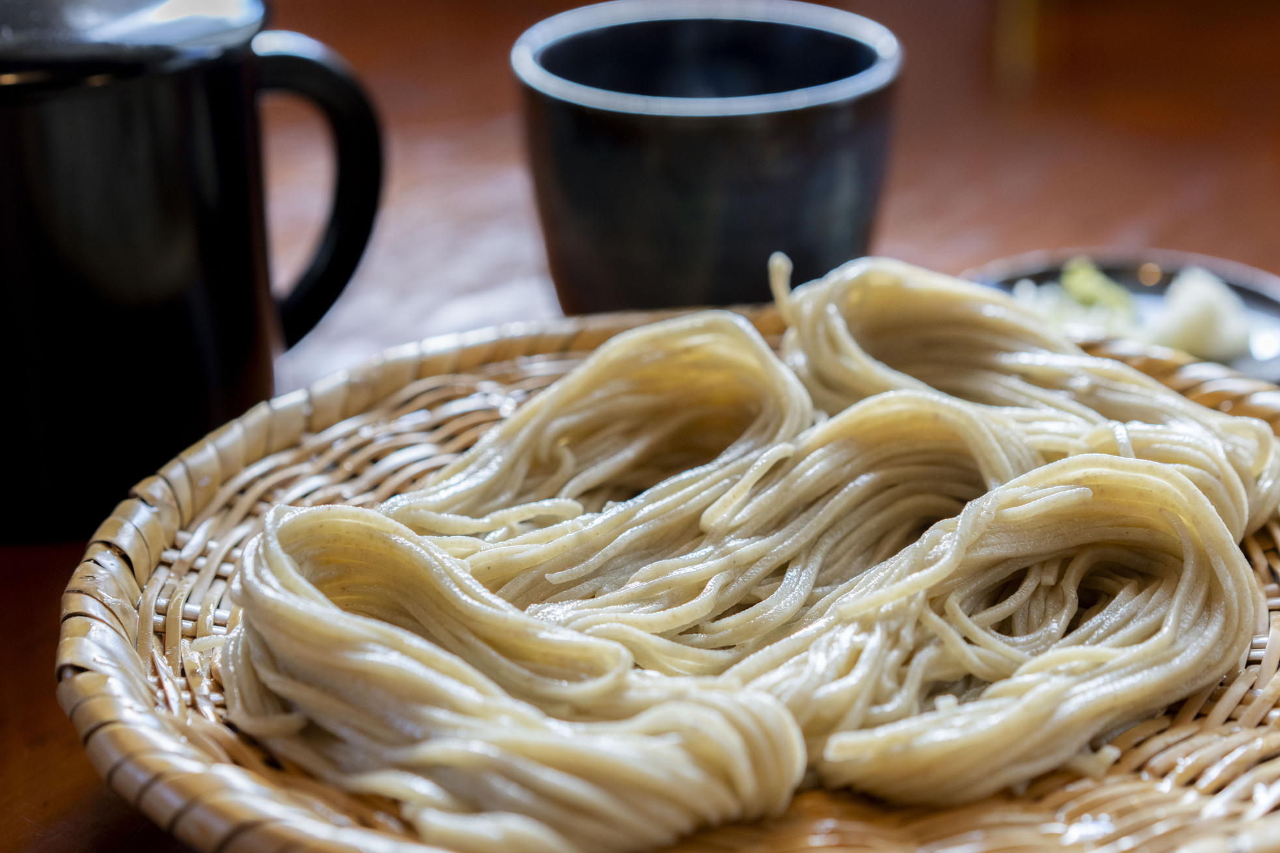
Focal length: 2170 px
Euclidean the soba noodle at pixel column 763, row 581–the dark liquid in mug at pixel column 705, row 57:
17 cm
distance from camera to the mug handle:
42 cm
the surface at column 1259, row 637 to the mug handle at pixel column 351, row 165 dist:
20 cm
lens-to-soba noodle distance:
35 cm
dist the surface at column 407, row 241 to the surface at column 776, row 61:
10 cm
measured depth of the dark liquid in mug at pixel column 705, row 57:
48 cm
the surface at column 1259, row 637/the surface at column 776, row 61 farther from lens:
the surface at column 776, row 61
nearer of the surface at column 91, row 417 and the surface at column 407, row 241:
the surface at column 91, row 417
